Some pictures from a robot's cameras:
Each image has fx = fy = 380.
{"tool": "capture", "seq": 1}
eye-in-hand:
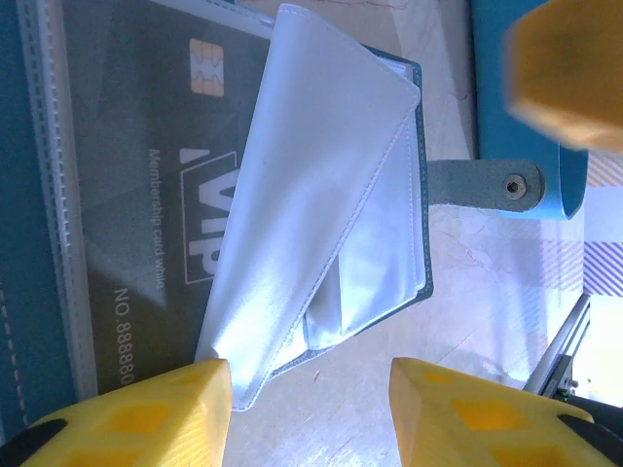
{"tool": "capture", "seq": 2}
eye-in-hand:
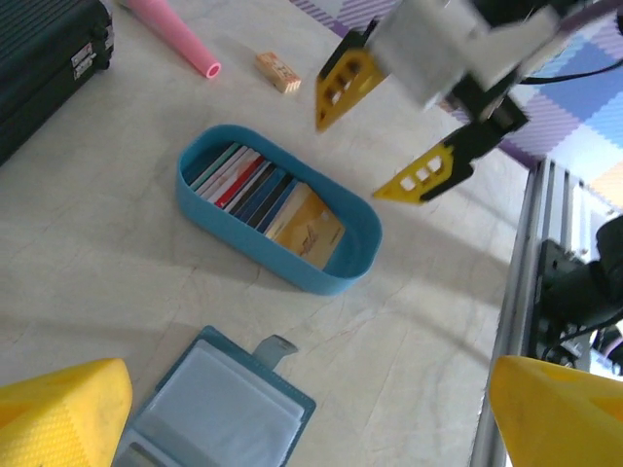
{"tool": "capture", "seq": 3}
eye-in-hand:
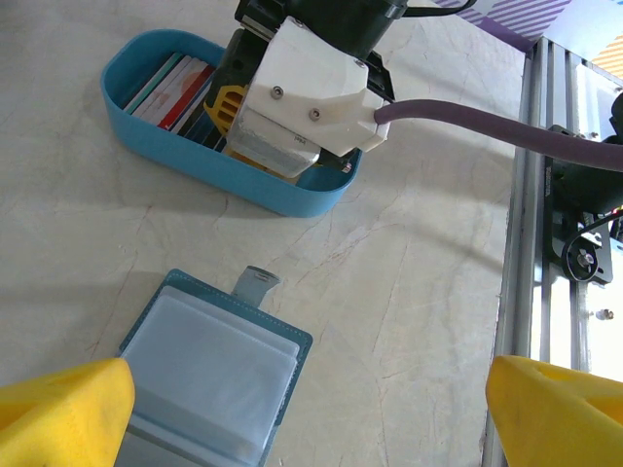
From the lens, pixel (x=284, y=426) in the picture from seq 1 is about 0.12 m away.
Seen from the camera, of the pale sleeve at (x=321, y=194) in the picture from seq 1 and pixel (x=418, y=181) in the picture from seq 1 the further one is pixel (x=418, y=181) in the picture from seq 1.
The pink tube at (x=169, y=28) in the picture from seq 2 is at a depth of 0.44 m.
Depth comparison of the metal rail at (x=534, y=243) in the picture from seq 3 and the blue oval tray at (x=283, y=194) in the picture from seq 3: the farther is the metal rail.
